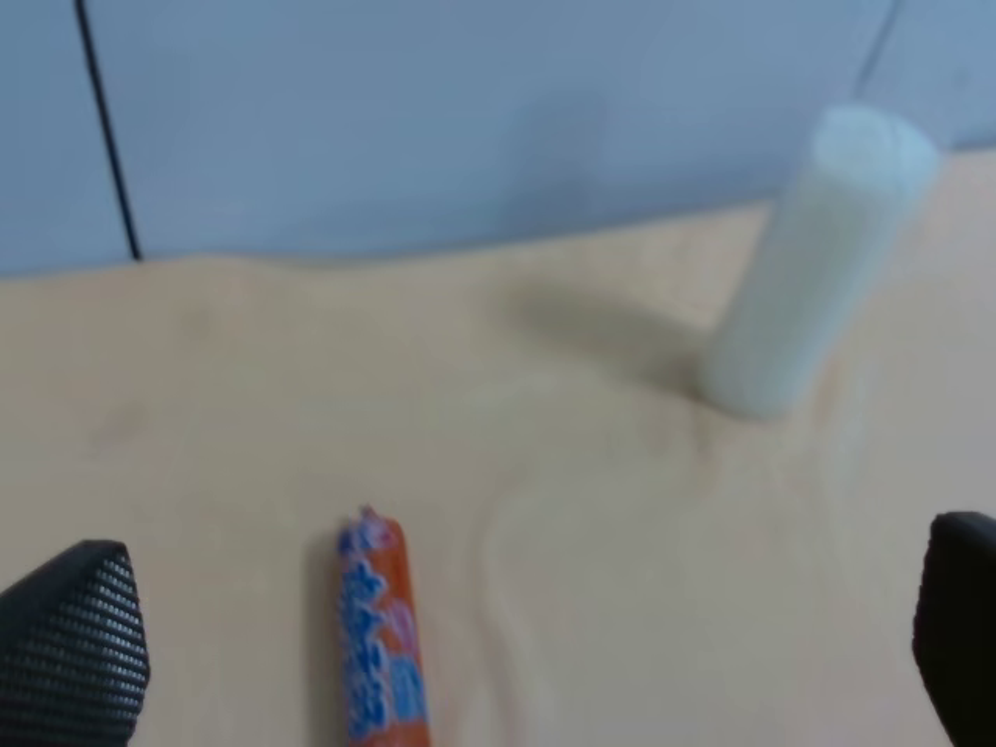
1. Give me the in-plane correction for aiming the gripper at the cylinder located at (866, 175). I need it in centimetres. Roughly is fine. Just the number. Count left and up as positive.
(-13, +0)
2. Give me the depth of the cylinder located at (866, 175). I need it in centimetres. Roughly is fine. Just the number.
34
